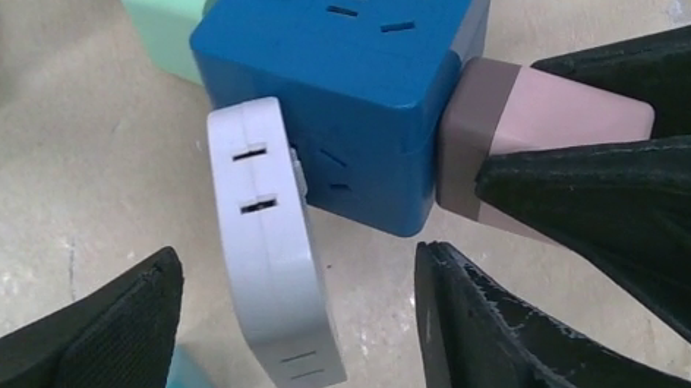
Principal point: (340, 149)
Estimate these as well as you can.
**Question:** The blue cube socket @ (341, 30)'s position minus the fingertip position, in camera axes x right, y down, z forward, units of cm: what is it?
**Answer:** (0.8, -5.1, -0.6)

